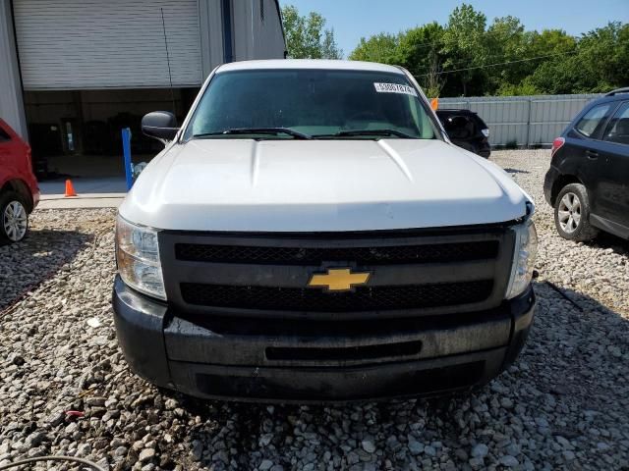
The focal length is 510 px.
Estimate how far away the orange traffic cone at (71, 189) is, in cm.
1023.4
